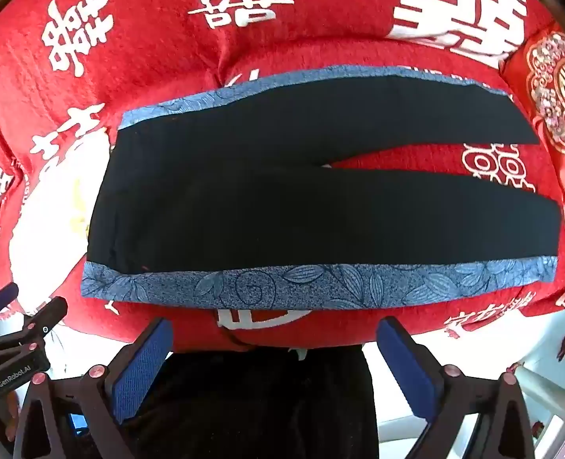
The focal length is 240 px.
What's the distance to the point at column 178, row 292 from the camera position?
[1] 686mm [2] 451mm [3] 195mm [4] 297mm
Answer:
4
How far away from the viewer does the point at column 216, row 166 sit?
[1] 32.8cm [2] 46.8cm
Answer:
1
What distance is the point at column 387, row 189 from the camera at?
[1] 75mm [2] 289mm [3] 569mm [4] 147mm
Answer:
2
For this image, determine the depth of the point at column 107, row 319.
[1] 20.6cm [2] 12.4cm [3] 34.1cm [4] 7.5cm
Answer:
3
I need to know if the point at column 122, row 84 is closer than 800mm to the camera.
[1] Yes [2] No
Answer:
1
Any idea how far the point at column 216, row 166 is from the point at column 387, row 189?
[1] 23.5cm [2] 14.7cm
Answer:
1
